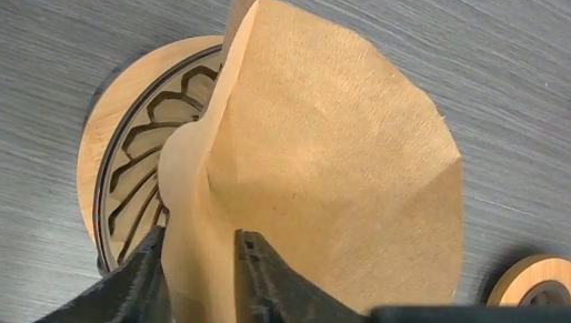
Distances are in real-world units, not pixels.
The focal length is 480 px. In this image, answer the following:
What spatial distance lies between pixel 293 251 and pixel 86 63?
19.5 cm

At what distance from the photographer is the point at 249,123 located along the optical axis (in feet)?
0.45

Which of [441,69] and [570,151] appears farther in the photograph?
[570,151]

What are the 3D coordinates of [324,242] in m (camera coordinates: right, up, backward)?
(0.012, -0.025, -0.150)

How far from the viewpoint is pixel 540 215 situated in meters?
0.45

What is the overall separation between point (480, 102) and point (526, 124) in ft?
0.17

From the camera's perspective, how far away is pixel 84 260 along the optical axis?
0.959 ft

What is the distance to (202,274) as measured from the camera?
0.12m

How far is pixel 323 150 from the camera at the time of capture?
5.63 inches

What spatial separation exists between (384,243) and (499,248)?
32.4 cm

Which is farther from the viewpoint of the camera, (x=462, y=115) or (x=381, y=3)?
(x=462, y=115)

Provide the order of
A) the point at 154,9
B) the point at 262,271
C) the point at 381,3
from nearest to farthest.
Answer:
the point at 262,271 → the point at 154,9 → the point at 381,3

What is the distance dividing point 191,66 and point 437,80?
0.902 ft

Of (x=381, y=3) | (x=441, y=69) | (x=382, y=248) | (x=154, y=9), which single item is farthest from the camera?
(x=441, y=69)

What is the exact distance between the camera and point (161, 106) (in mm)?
146

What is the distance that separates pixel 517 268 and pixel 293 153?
350 mm

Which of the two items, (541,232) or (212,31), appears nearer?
(212,31)

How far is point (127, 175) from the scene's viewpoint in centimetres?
14.8

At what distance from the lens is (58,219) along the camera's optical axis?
0.923ft

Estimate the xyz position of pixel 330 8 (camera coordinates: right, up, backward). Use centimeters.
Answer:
(2.9, 10.3, -33.5)

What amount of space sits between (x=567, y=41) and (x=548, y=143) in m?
0.08

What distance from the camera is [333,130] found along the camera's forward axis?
142 mm

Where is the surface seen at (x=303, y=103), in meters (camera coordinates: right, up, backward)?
(0.005, 0.016, -0.137)
